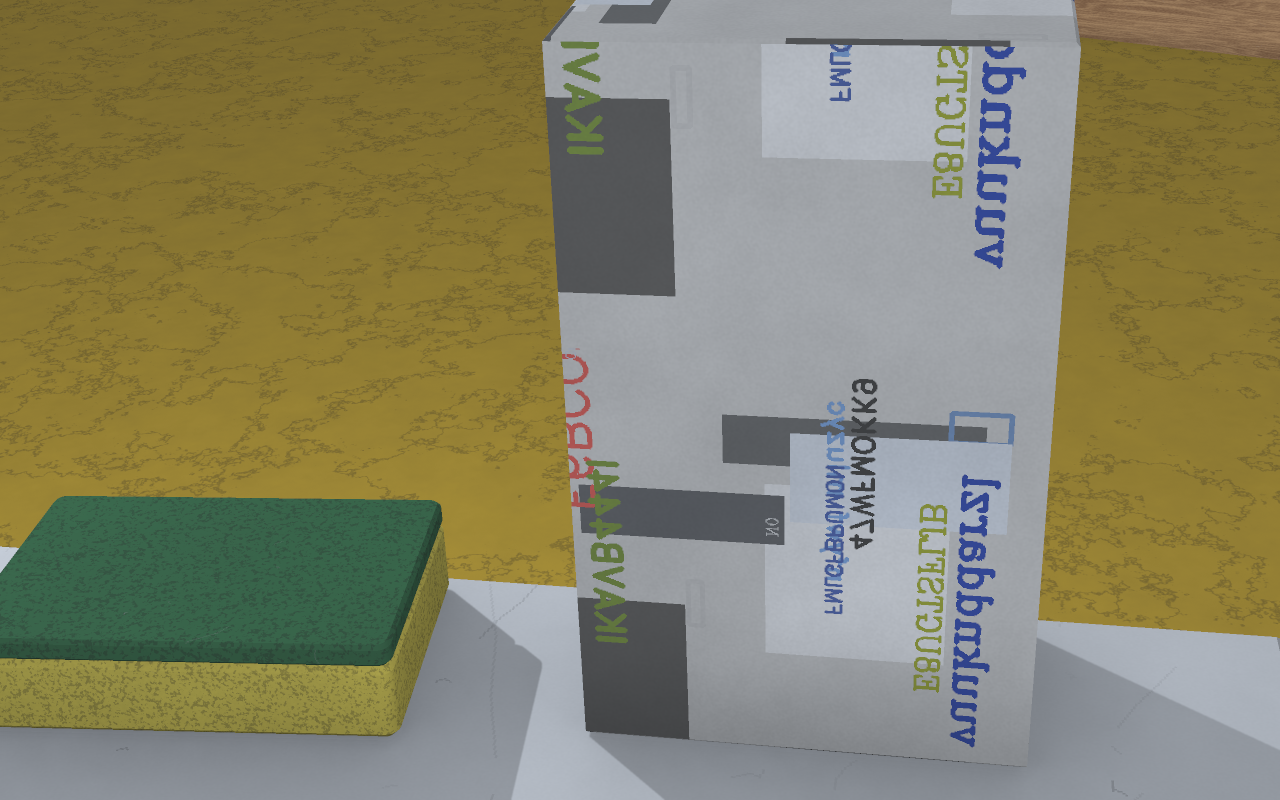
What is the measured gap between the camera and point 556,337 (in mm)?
2375

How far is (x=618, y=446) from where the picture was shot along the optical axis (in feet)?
1.288

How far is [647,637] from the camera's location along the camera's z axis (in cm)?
41.4

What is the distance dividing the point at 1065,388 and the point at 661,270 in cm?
188.6

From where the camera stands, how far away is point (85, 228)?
9.219 feet

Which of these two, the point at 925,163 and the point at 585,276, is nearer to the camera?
the point at 925,163

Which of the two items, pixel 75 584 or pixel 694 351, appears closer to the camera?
pixel 694 351

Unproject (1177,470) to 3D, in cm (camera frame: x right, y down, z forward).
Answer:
(60.1, 7.9, 199.4)

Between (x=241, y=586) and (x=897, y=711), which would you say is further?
(x=241, y=586)

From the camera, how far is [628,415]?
15.30 inches

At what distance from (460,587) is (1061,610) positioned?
4.450ft

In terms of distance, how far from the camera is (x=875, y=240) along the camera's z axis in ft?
1.182

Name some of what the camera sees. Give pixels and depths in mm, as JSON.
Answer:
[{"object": "box", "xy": [811, 362], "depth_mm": 375}]

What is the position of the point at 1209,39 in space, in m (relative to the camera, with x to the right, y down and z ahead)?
(1.096, -0.694, 3.431)

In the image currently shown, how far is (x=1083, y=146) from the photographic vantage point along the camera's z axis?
2979 millimetres

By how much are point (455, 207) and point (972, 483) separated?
2.499 metres

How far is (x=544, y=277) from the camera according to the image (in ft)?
8.404

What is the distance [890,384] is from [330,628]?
0.487 ft
